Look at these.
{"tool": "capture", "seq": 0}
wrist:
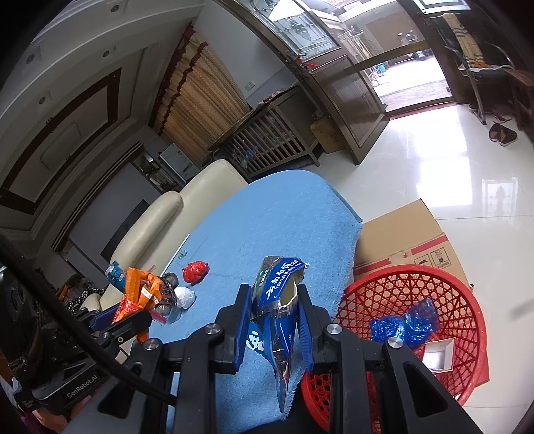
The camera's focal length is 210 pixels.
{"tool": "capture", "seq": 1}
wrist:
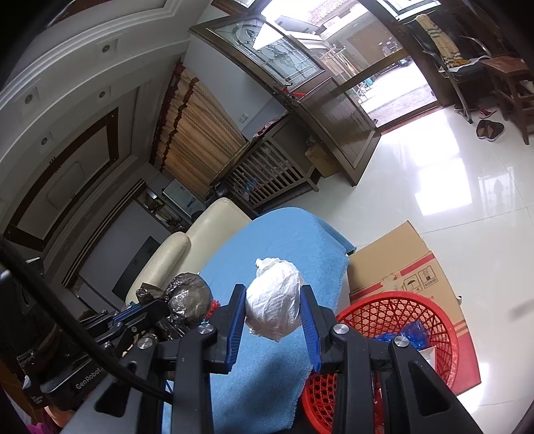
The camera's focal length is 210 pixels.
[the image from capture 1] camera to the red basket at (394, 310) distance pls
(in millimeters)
277
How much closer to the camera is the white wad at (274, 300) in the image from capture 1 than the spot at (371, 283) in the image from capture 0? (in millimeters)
152
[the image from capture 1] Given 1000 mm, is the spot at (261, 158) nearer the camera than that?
No.
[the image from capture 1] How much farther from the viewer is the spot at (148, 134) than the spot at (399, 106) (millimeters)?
1555
